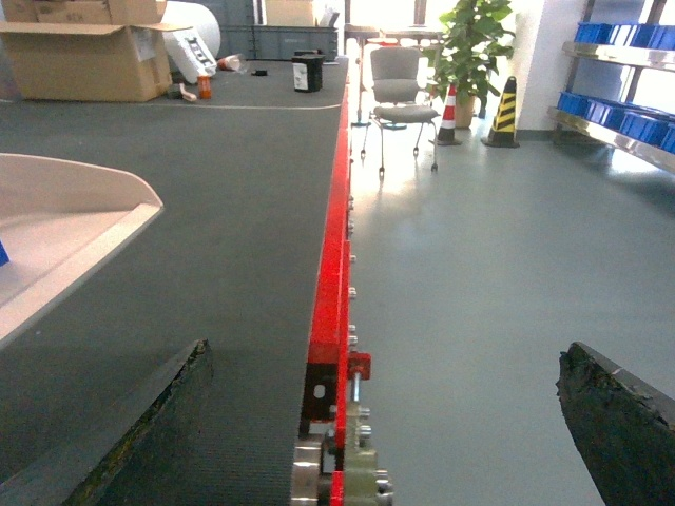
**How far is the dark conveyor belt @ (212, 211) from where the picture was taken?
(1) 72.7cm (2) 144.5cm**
(1)

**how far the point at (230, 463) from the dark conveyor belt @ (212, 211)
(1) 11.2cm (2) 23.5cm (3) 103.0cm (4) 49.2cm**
(4)

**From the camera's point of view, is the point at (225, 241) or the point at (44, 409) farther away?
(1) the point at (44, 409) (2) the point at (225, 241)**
(2)

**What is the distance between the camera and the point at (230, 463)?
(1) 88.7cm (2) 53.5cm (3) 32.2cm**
(3)

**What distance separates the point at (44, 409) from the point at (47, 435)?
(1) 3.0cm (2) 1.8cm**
(1)

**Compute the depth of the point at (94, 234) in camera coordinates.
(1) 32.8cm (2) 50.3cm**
(1)

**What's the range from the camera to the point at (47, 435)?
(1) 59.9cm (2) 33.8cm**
(2)

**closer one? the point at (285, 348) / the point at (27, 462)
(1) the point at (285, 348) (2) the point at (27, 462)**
(2)

